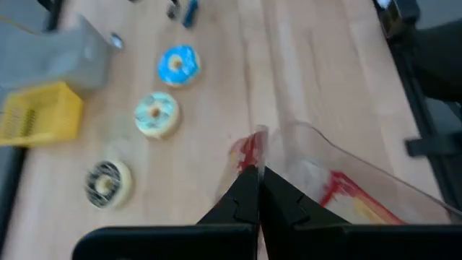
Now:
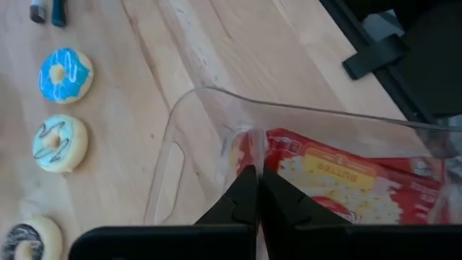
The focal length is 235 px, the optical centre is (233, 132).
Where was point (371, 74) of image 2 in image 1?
[425, 157]
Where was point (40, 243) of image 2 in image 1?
[118, 182]
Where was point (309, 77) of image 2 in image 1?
[372, 140]
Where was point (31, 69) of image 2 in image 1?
[151, 50]
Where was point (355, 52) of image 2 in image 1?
[419, 136]
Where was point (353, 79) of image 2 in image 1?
[409, 155]
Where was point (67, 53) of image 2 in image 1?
[188, 50]
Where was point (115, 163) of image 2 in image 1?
[192, 145]
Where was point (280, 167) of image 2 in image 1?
[334, 199]
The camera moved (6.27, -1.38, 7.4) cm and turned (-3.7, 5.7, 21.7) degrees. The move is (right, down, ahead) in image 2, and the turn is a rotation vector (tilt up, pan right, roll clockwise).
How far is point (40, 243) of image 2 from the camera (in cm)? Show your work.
Match in image 1: (118, 182)
Lens distortion: small
With the camera's turn undone = (118, 182) rotated by (3.7, -5.7, -21.7) degrees = (116, 213)
Disparity in x = 116 - 40 = 76 px
Pixels from centre = 116 - 233 = -117 px
Depth = (focal length * move right - pixels from centre * move ahead) / disparity = (235 * 6.27 - (-117) * 7.4) / 76 = (1473.45 - (-865.8)) / 76 = 2339.25 / 76 = 30.8 cm
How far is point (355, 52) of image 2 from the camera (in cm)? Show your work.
Match in image 1: (419, 136)
Lens distortion: small
With the camera's turn undone = (419, 136) rotated by (3.7, -5.7, -21.7) degrees = (372, 61)
Disparity in x = 372 - 355 = 17 px
Pixels from centre = 372 - 233 = 139 px
Depth = (focal length * move right - pixels from centre * move ahead) / disparity = (235 * 6.27 - 139 * 7.4) / 17 = (1473.45 - 1028.6) / 17 = 444.85 / 17 = 26.2 cm
